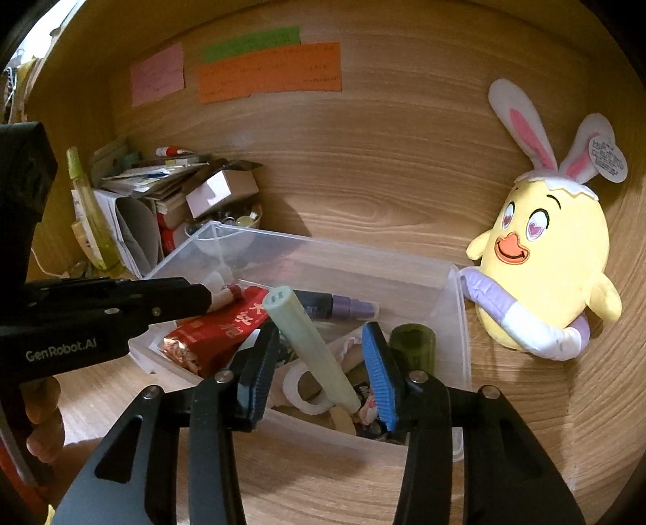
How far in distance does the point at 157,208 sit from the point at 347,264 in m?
0.260

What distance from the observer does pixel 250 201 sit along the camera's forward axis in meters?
0.333

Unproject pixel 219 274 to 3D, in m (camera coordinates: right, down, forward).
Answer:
(-0.116, 0.007, 0.278)

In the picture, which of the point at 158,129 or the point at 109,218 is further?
the point at 158,129

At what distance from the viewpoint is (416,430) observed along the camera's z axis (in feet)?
0.178

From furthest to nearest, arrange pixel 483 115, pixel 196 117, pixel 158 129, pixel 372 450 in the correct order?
pixel 158 129
pixel 196 117
pixel 483 115
pixel 372 450

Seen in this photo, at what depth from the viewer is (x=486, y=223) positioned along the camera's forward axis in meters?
0.264

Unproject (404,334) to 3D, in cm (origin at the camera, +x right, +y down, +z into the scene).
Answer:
(7.0, 5.3, 18.9)

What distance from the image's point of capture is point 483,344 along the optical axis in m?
0.213

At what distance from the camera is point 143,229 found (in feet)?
0.884

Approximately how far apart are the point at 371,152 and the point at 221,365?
0.273 m

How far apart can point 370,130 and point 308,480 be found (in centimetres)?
33.7

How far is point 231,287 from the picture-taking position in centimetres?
25.3

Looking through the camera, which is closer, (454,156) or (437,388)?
(437,388)

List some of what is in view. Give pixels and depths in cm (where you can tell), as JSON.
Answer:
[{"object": "clear plastic bin", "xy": [458, 307]}, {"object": "pale green tube", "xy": [307, 343], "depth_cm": 11.7}, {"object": "olive-green bottle", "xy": [412, 347], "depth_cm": 17.9}, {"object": "yellow chick plush", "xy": [553, 275]}]

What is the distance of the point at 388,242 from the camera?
0.328m

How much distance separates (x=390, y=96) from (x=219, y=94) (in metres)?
0.227

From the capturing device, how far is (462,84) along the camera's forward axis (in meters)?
0.180
